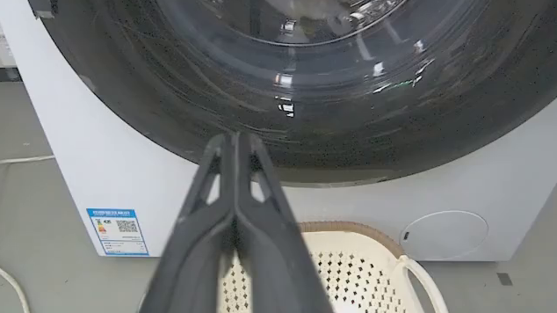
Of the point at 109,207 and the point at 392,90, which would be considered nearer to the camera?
the point at 392,90

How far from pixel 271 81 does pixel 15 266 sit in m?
0.54

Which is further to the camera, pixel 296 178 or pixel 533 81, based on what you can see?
pixel 296 178

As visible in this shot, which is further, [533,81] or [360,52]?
[360,52]

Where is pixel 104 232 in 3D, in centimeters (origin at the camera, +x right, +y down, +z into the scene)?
(-25.4, 11.2, 61.4)

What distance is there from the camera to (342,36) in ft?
1.46

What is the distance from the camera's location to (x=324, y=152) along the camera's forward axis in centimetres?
44.7

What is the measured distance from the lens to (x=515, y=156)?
1.676 ft

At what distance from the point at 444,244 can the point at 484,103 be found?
0.964ft

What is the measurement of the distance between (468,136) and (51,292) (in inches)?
24.28

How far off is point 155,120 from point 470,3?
1.031ft

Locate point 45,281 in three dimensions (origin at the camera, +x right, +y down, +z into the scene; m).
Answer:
(-0.366, 0.198, 0.658)

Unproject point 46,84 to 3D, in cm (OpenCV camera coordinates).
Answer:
(-25.0, -7.6, 43.6)

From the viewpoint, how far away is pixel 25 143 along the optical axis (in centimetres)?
90.5

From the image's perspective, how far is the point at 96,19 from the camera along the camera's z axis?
36.4 centimetres

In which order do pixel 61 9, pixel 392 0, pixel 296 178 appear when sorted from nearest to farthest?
pixel 61 9 < pixel 392 0 < pixel 296 178

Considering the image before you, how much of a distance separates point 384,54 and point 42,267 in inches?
24.14

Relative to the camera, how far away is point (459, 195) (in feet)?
1.82

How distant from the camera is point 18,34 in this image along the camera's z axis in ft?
1.30

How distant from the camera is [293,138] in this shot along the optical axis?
0.44 meters

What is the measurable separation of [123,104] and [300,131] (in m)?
0.18

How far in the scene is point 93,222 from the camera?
59.8 cm

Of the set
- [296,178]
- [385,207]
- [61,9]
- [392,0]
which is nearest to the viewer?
[61,9]
